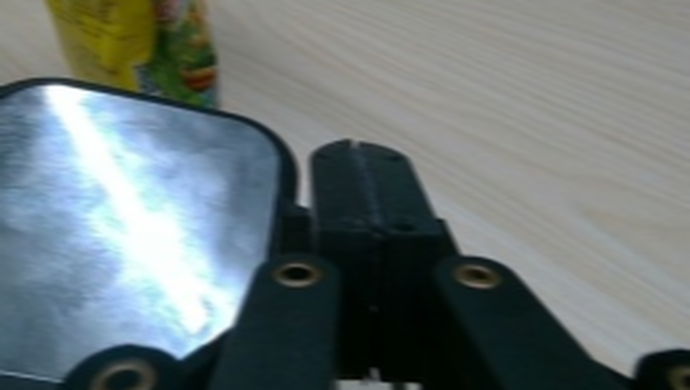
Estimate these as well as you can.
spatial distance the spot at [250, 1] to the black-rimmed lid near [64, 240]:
26.9 cm
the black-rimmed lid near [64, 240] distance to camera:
10.9 cm
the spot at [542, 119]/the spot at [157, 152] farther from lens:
the spot at [542, 119]
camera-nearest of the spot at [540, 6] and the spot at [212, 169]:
the spot at [212, 169]
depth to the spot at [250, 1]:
34.2 cm
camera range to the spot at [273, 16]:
33.1 cm
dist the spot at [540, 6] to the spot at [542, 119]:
10.9 cm
